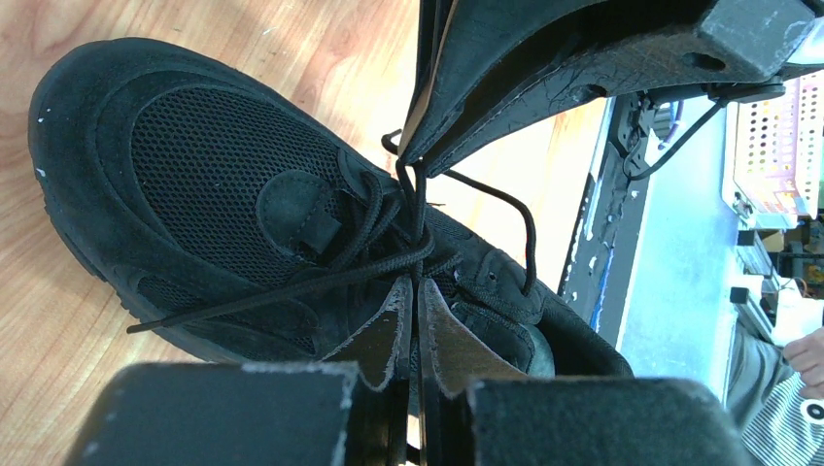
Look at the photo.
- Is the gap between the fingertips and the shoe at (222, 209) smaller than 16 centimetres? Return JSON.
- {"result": true}
